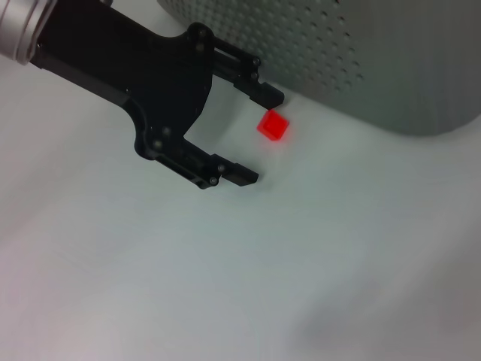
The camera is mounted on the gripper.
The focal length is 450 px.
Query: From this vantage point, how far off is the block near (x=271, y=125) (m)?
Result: It's roughly 0.316 meters from the lens.
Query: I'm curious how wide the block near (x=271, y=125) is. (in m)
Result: About 0.019 meters across.
